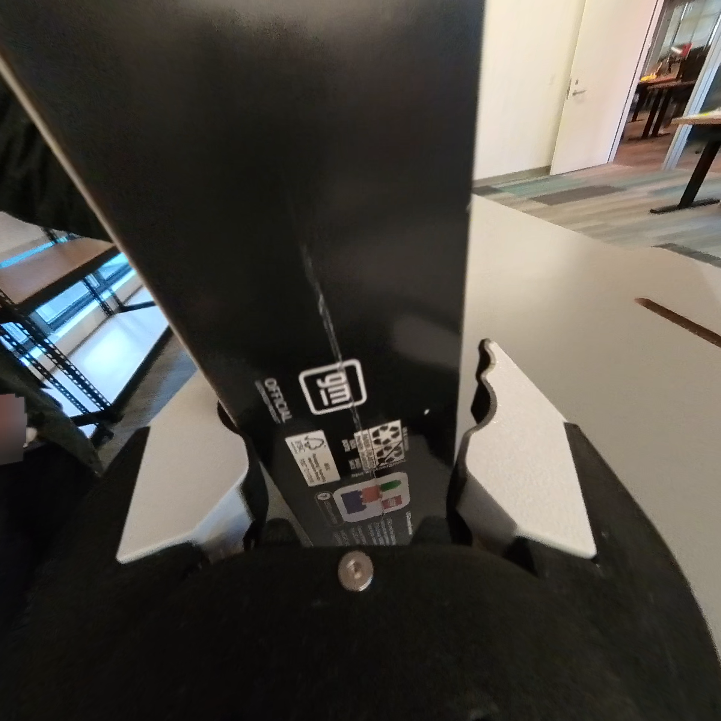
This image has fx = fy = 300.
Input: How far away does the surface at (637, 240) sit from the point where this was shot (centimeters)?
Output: 230.9 cm
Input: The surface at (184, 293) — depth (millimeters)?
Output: 59 mm
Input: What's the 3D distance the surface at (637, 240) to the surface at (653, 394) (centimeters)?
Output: 285.5 cm
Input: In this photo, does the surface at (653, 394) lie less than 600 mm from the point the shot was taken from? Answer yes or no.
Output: yes
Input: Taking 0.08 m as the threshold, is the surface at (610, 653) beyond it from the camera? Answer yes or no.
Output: no
